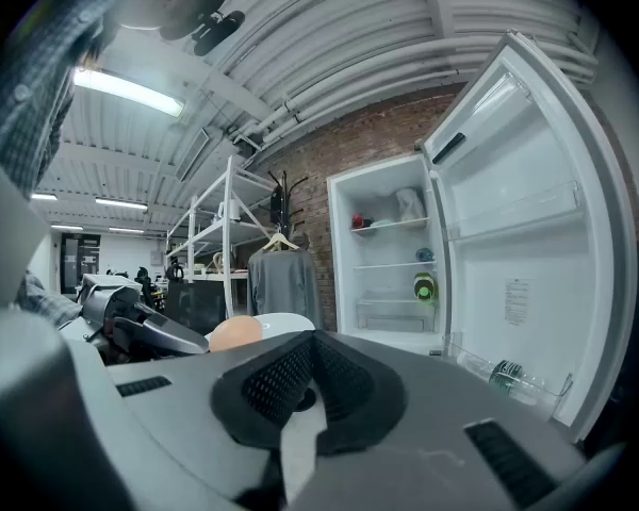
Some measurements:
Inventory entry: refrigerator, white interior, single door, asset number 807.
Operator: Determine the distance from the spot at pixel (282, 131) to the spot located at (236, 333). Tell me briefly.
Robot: Around 1.887 m, point to point.
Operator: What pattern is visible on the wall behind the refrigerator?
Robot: The wall shows a pattern of reddish-brown bricks.
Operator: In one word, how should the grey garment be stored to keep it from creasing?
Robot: Hanging
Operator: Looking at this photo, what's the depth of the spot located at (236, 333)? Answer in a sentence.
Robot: It's about 0.141 m away.
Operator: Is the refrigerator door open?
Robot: Yes, it is open.
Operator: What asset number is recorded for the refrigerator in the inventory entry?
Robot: The recorded asset number is 807.
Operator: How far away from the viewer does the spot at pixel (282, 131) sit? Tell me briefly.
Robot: Close to 1.408 m.
